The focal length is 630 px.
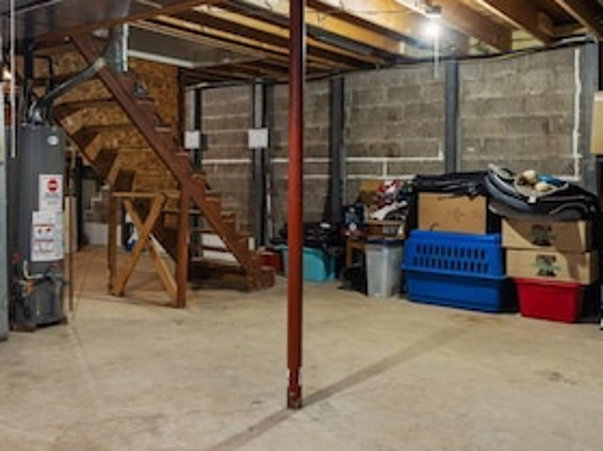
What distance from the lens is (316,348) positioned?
4329mm

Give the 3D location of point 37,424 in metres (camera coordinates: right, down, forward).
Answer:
(-1.22, 0.92, 2.80)

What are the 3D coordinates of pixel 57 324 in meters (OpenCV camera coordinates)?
(-1.88, 0.76, 4.63)

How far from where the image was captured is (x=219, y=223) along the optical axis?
5878 millimetres

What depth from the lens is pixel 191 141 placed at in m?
8.51

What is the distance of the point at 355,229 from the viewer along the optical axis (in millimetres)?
6700

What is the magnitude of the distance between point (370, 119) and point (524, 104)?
1.59 m

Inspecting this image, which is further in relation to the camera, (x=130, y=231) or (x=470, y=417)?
(x=130, y=231)

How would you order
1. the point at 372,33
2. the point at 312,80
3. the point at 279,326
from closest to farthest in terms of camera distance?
the point at 279,326
the point at 372,33
the point at 312,80

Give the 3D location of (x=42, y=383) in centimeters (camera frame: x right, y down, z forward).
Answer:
(-144, 88, 335)

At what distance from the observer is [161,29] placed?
515 centimetres

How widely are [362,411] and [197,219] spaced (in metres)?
4.86

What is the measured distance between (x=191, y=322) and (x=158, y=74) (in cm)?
376

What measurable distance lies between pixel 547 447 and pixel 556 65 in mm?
4262

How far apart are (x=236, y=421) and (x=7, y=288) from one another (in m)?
2.20

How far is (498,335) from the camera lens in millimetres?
4960

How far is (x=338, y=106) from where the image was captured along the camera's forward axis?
7.46 metres

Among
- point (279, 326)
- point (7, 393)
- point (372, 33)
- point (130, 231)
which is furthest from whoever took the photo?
point (130, 231)

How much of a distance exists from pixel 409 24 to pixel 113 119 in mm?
2729

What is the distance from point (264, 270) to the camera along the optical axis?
6508mm

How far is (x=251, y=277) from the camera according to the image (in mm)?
6314

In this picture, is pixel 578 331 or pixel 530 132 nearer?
pixel 578 331

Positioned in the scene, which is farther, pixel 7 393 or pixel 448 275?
pixel 448 275
